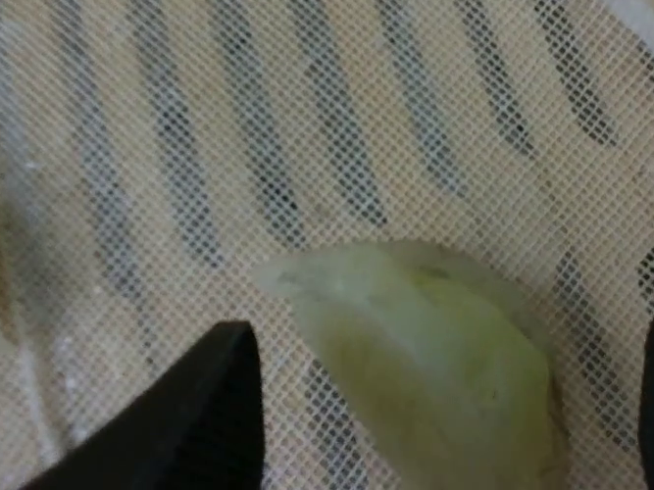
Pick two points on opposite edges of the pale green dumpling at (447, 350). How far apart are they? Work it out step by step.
Real span ≈ 3.0 cm
Endpoints: (358, 415), (521, 298)
Apparent span = √((521 − 358)² + (415 − 298)²) = 201 px
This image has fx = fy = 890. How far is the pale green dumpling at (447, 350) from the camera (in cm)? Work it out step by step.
Depth = focal length × real span ÷ apparent span = 890 × 3.0 ÷ 201 = 13.3 cm
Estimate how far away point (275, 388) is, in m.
0.134
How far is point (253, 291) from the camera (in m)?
0.138
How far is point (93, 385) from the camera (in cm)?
13.5
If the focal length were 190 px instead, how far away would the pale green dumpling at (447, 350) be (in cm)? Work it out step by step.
Depth = focal length × real span ÷ apparent span = 190 × 3.0 ÷ 201 = 2.8 cm
